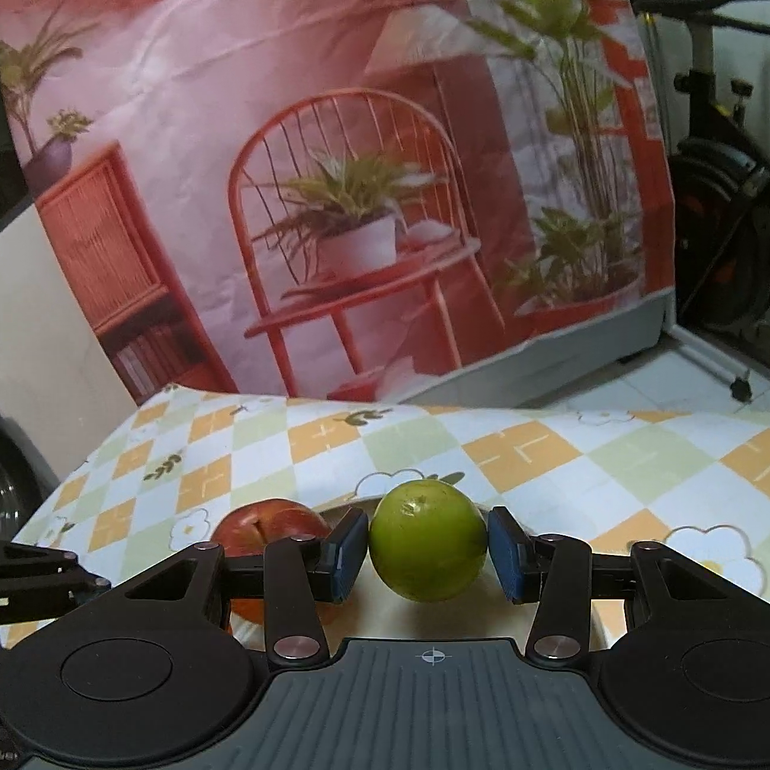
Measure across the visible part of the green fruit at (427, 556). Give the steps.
Actual span ≈ 4.1 cm
Opposite edges: (427, 479), (427, 601)
Apparent span = 601 - 479 = 122 px
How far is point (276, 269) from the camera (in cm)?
70.3
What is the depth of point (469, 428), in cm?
29.6
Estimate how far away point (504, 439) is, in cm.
27.6
